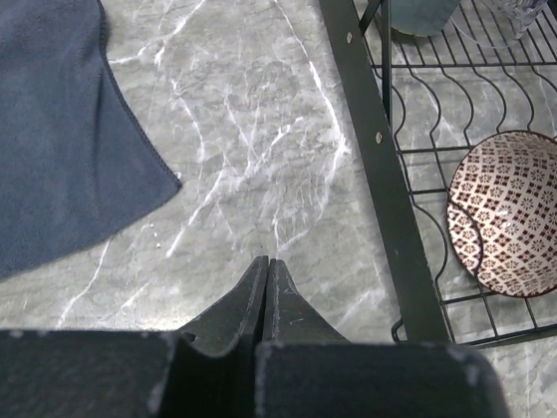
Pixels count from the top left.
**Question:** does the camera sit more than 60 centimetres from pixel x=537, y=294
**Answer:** no

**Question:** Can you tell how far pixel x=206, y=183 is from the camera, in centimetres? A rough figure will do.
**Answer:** Roughly 31 centimetres.

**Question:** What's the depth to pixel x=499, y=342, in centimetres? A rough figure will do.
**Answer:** Around 25 centimetres.

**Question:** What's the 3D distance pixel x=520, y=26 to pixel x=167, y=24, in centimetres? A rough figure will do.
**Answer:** About 35 centimetres apart.

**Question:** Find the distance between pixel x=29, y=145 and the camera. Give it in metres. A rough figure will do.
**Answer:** 0.30 metres or so.

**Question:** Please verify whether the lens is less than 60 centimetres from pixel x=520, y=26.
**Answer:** yes

